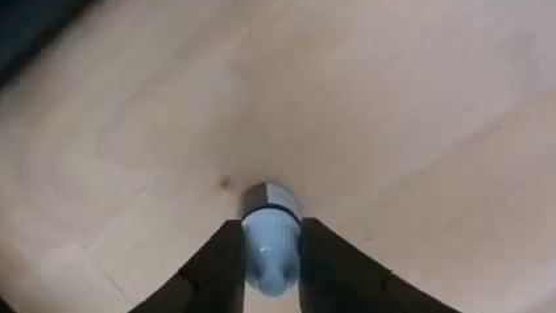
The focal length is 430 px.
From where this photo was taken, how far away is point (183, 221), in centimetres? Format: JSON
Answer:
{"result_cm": 14}
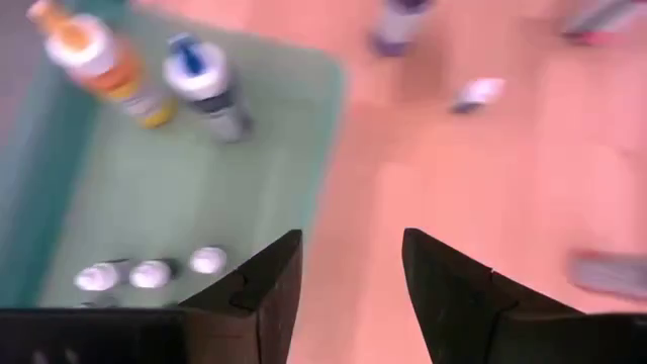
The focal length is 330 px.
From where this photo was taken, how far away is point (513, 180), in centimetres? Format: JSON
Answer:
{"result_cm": 29}
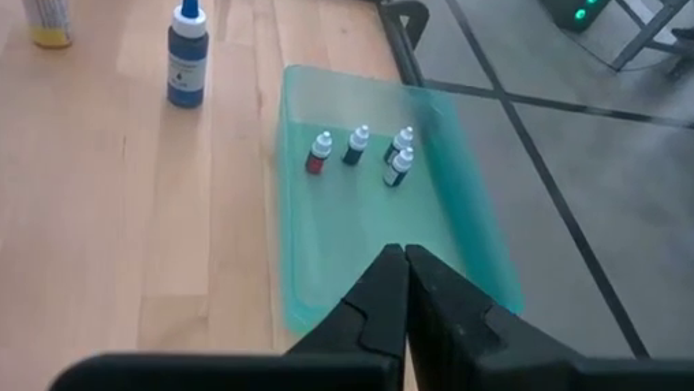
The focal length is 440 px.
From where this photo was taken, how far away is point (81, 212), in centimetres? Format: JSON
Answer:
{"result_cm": 35}
